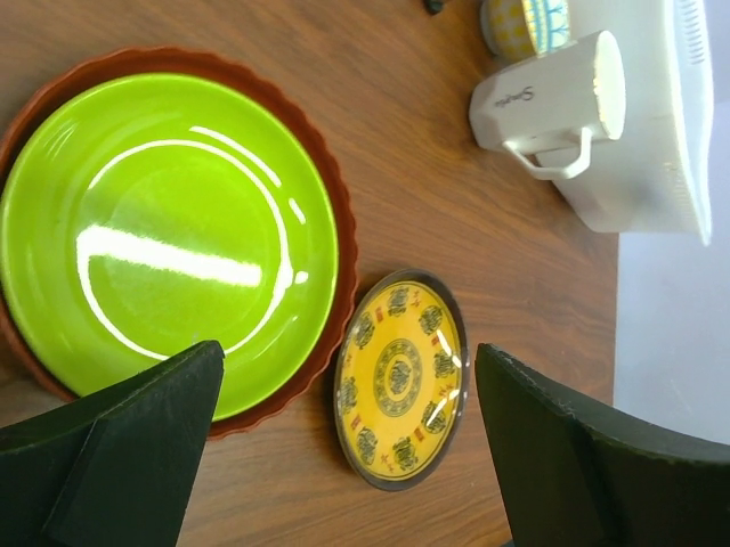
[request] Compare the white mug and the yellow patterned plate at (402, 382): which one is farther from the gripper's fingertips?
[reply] The white mug.
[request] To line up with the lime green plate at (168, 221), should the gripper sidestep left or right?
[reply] Left.
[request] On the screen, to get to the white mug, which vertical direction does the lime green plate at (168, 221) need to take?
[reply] Up.
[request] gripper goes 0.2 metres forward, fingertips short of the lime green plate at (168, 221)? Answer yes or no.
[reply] No.
